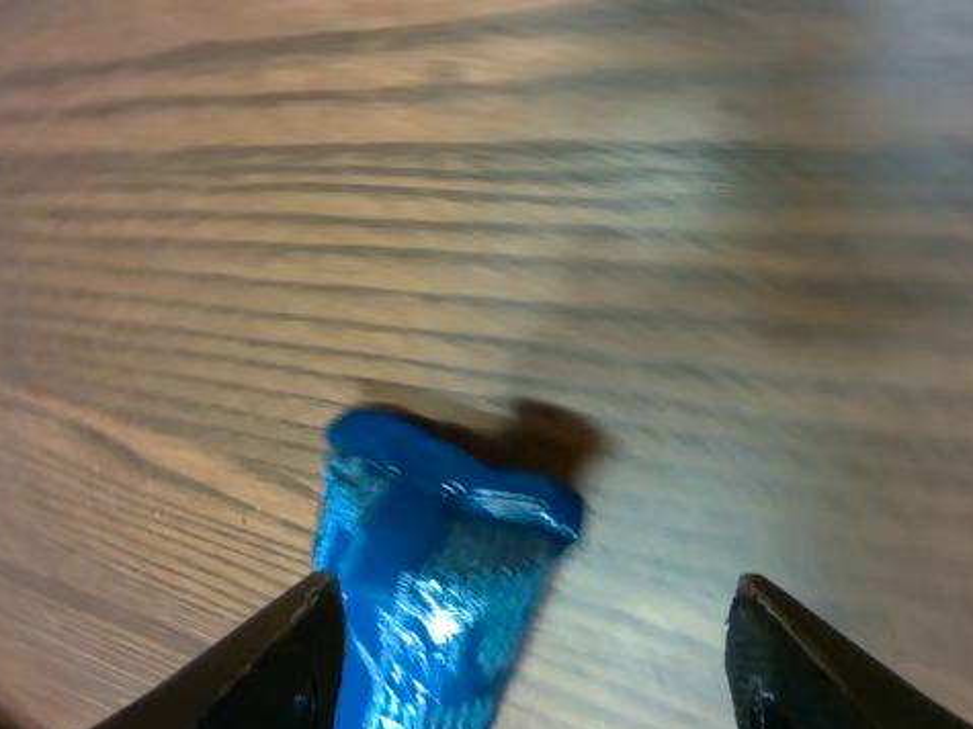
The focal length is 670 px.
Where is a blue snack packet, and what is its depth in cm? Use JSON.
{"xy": [445, 535], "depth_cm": 13.5}
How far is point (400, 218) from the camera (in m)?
0.140
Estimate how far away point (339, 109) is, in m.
0.136
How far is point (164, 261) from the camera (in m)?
0.163
